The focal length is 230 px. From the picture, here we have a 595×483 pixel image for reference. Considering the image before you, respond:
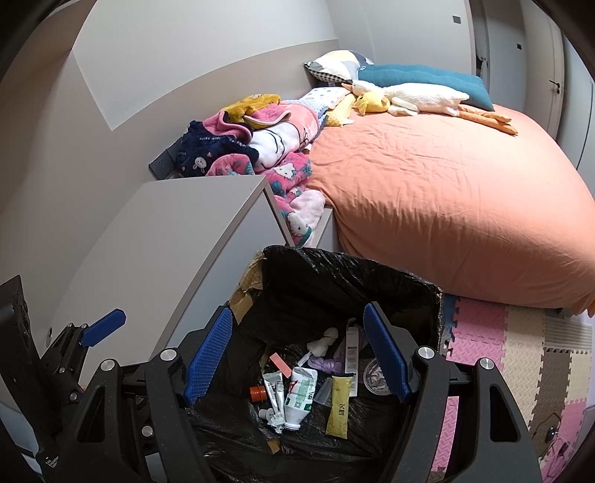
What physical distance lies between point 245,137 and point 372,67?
1.554 m

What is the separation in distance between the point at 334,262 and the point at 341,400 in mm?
261

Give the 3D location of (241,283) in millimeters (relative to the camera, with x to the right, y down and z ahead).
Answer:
(-98, 58, 387)

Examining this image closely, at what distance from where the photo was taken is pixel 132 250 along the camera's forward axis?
0.380 metres

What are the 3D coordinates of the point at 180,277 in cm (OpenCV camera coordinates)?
(-16.9, 3.9, 29.7)

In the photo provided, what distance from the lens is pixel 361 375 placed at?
1.282 feet

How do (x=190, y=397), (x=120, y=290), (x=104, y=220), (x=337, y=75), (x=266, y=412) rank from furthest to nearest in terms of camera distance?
(x=337, y=75), (x=104, y=220), (x=266, y=412), (x=120, y=290), (x=190, y=397)

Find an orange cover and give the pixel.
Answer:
[447, 193]

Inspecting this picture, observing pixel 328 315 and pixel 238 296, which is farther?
pixel 328 315

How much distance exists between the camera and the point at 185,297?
11.02 inches

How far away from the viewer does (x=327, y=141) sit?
3.237ft

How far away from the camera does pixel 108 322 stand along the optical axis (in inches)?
6.18

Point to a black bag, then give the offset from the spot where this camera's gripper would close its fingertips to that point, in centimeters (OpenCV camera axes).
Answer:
(335, 266), offset (6.0, -0.9, 24.1)

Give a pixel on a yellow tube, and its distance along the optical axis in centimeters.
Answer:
(338, 405), 34.9 centimeters

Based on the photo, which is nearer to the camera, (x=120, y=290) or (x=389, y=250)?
(x=120, y=290)

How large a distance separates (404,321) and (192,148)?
0.742m

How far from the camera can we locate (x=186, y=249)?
1.084 feet

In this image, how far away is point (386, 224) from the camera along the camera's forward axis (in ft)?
2.361

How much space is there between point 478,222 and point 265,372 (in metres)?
0.767

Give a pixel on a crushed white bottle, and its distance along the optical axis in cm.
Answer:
(300, 394), 38.6 cm

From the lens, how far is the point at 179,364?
7.3 centimetres
